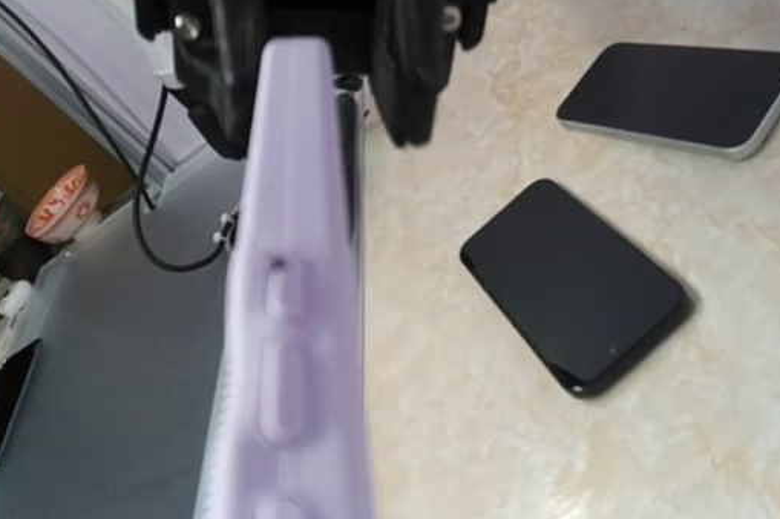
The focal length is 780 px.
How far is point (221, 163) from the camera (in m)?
0.82
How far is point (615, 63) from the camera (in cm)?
46.6
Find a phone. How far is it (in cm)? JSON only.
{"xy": [587, 302], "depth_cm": 35.9}
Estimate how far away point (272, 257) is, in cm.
7.6
